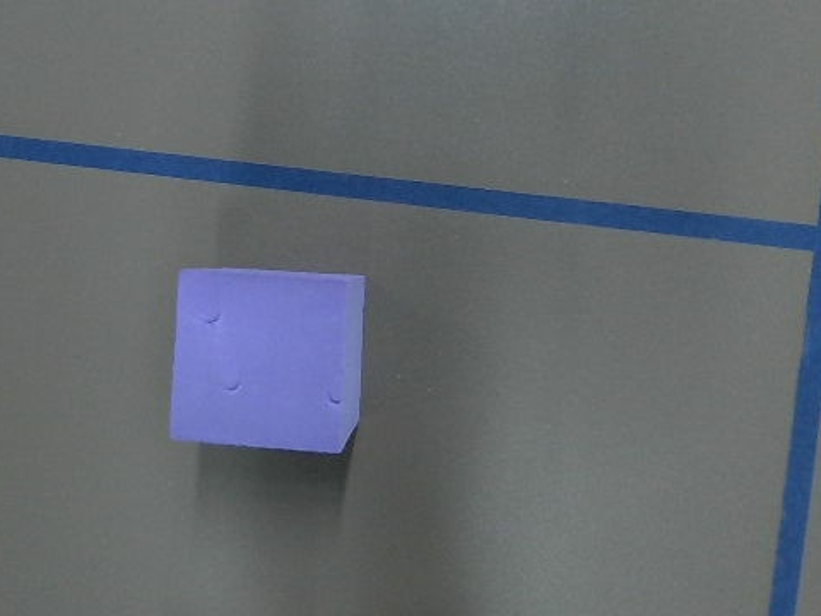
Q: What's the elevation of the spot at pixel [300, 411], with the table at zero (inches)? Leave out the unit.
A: 2.4
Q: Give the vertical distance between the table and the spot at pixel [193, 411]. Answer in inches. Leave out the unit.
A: 2.4
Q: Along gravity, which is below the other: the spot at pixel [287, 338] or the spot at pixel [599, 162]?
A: spot at pixel [599, 162]
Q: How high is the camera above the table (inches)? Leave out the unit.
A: 13.2
